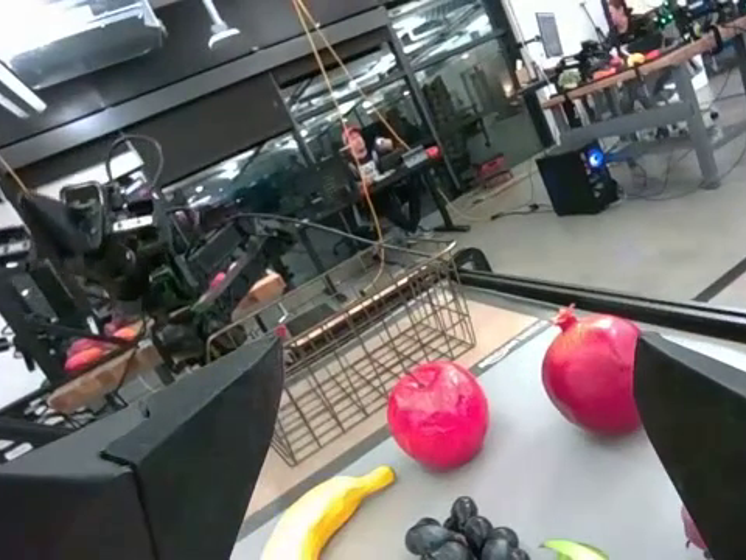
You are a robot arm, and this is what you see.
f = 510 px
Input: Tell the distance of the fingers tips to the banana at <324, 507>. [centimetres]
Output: 32
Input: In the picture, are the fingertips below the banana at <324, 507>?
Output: no
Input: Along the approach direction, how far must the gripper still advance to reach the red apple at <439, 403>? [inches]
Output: 9
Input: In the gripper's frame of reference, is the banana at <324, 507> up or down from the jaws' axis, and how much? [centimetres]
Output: down by 24
